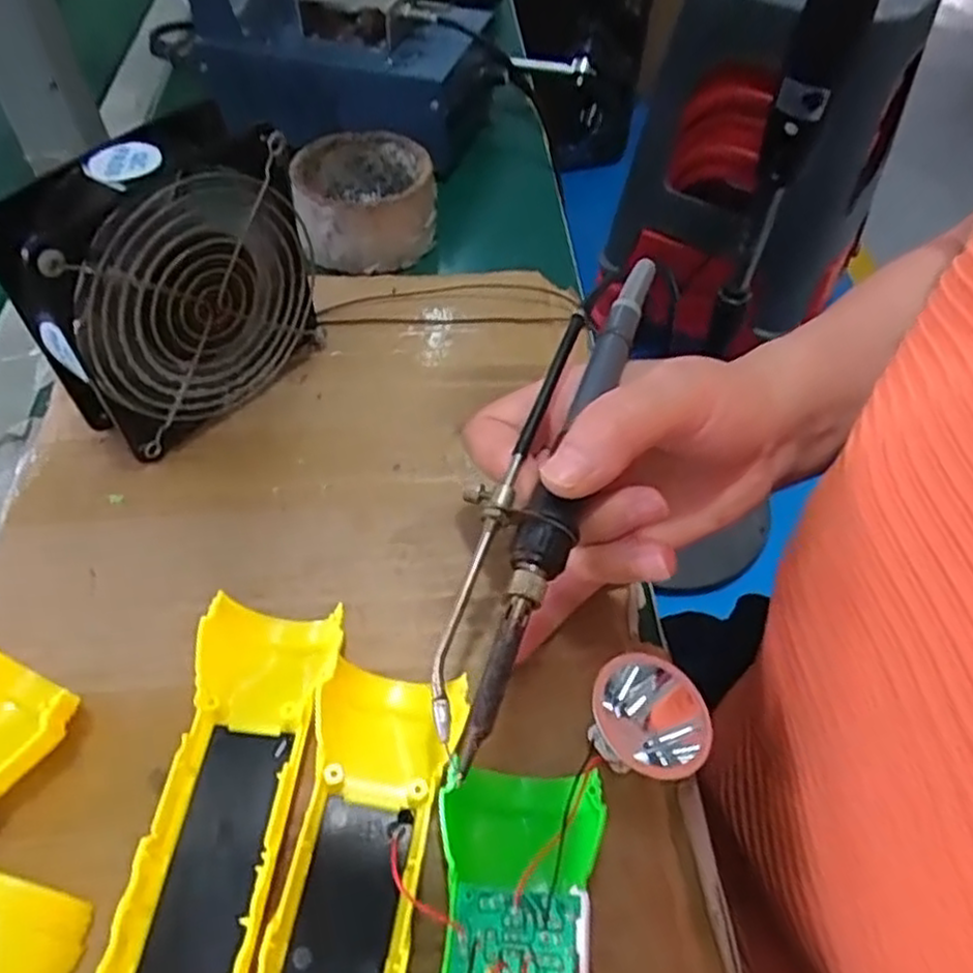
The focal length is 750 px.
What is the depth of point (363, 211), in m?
0.447
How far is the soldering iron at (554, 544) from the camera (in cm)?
26.6
